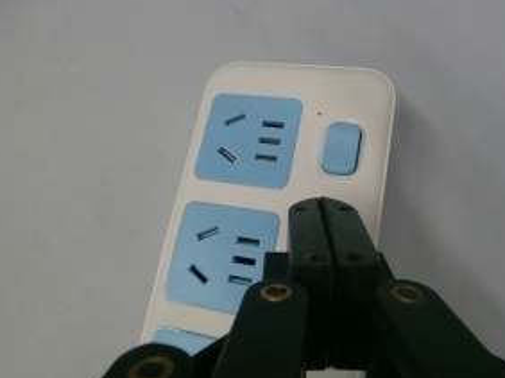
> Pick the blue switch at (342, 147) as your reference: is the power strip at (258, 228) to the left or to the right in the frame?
left
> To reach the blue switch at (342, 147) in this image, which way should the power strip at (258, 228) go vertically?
up
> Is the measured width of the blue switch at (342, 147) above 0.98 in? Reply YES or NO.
NO
